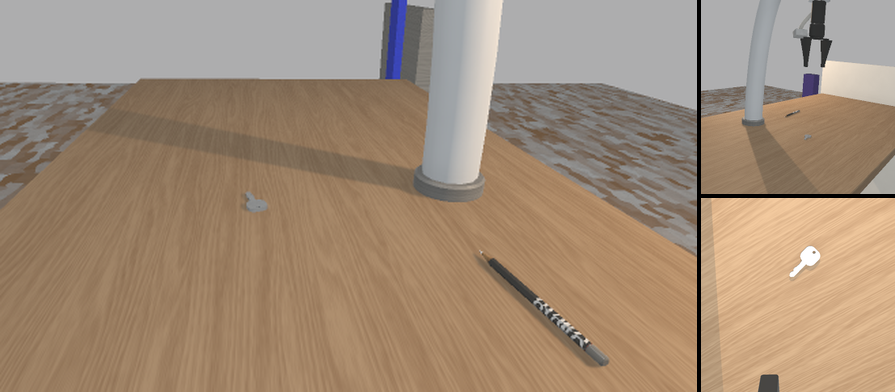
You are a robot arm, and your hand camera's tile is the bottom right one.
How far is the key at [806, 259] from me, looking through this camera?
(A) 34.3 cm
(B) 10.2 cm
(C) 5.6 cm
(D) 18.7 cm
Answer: A
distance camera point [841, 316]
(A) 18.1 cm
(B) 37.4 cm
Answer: B
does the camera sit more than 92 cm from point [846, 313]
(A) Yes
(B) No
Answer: B
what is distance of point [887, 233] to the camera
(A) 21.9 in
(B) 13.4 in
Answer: B
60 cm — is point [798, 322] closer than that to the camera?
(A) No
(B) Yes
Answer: B
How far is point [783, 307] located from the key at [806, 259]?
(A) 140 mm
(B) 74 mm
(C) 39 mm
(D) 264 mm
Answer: B
